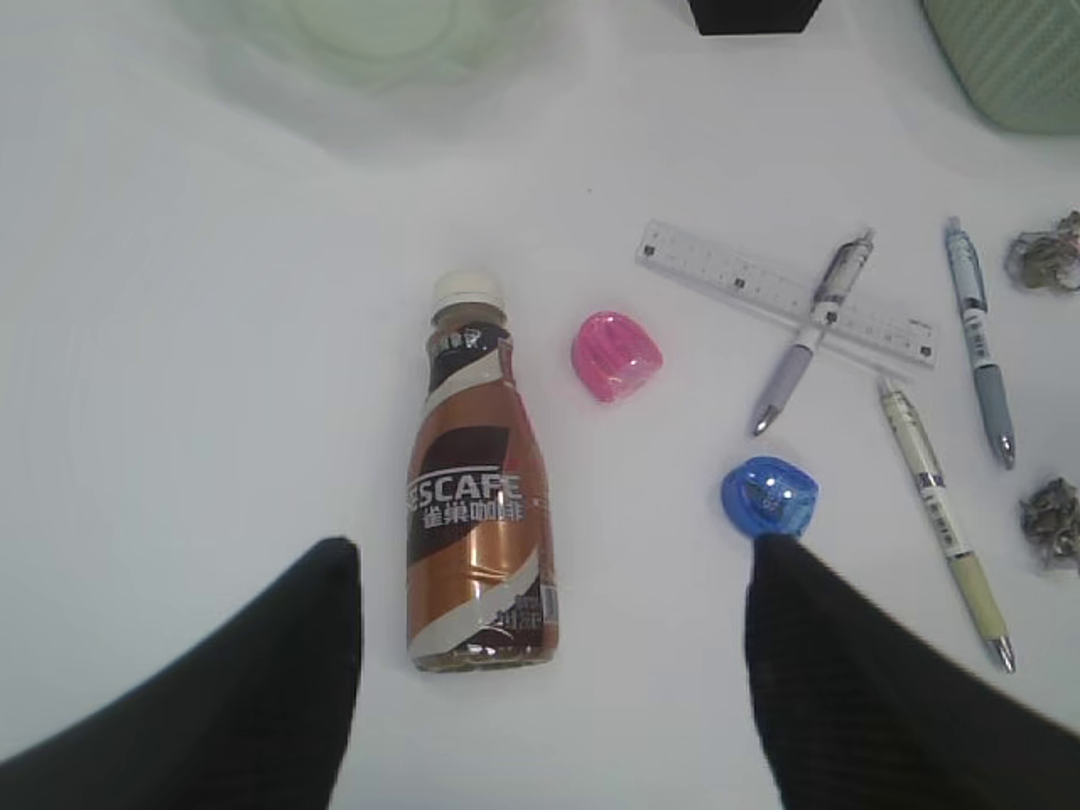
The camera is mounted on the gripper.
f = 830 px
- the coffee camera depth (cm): 31
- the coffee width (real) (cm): 5
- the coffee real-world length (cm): 16
